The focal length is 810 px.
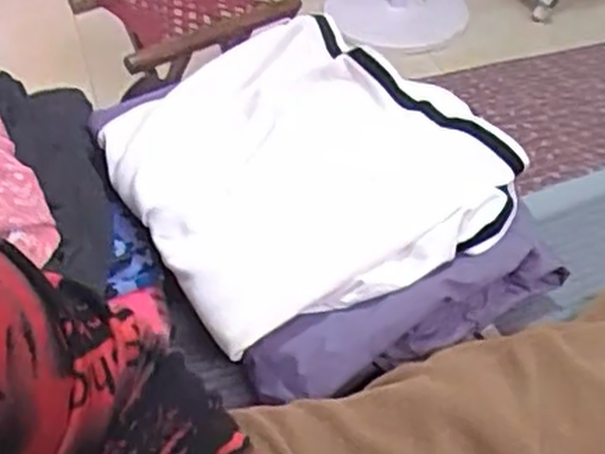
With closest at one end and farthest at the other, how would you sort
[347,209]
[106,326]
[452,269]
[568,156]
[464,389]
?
[106,326] → [464,389] → [452,269] → [347,209] → [568,156]

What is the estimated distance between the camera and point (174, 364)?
40.3 cm

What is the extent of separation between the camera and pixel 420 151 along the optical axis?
709mm

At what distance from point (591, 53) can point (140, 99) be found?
1.984 feet

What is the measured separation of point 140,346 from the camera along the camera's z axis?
0.379m

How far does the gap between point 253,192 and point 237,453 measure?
0.395 metres

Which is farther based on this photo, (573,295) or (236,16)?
(236,16)

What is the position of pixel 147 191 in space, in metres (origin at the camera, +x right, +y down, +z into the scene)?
(-0.136, -0.031, 0.735)

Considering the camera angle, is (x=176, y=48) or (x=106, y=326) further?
(x=176, y=48)

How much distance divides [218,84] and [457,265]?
0.288 meters

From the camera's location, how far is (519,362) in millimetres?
538

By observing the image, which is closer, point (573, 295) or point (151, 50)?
point (573, 295)

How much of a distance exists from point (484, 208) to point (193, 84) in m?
0.305

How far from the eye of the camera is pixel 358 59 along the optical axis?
0.798 m

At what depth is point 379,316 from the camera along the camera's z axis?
62.8cm

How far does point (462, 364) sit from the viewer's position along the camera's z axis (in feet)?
1.796

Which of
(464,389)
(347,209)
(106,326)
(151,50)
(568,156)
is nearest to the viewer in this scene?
(106,326)

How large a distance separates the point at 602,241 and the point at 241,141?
36.3cm

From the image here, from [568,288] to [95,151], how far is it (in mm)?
441

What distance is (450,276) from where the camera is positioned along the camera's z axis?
25.10 inches

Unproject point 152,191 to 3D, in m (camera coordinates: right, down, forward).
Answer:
(-0.131, -0.031, 0.735)

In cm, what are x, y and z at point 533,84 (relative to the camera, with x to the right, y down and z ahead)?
(28.5, -17.7, 98.4)

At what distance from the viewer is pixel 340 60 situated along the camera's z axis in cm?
81.3
